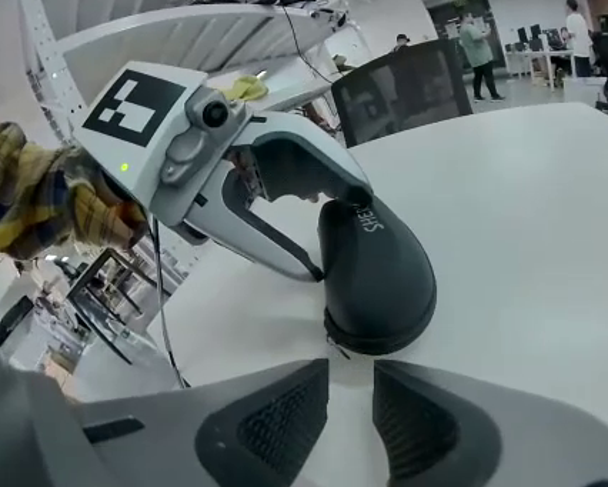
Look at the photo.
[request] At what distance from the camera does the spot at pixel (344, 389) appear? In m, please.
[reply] 0.117
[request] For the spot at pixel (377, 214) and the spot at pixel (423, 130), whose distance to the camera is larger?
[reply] spot at pixel (423, 130)
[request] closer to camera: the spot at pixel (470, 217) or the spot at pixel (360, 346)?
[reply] spot at pixel (360, 346)
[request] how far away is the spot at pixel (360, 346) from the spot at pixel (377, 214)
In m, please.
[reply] 0.082
